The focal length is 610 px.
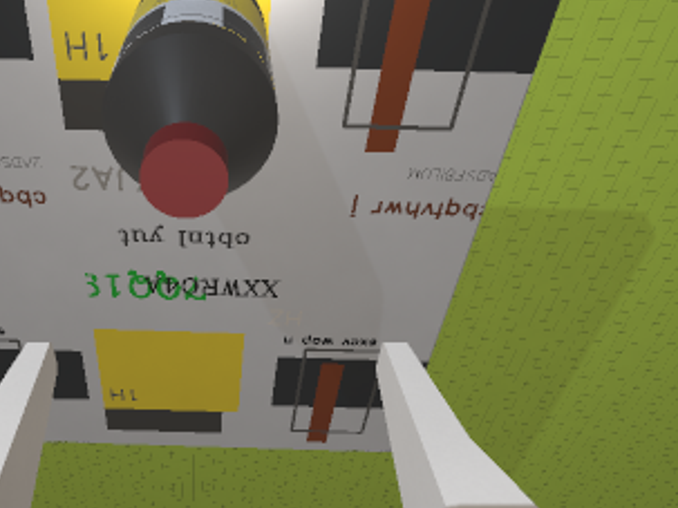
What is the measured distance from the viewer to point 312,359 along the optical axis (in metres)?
0.465

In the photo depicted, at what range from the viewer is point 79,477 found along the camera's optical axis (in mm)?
1626

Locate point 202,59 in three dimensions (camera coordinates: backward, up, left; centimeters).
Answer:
(-21.5, 6.8, 4.9)

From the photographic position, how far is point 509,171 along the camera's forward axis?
1226 millimetres

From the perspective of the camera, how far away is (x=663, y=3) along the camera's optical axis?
3.574 ft

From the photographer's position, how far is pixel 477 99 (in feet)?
1.187

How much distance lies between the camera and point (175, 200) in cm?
20.6

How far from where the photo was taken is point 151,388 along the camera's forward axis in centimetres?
46.2

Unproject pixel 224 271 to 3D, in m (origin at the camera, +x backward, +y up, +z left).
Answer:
(-0.405, -0.012, 0.078)

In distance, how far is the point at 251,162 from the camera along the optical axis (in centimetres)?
23.9

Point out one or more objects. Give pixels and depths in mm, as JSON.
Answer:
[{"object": "bottle", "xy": [193, 92], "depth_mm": 211}]
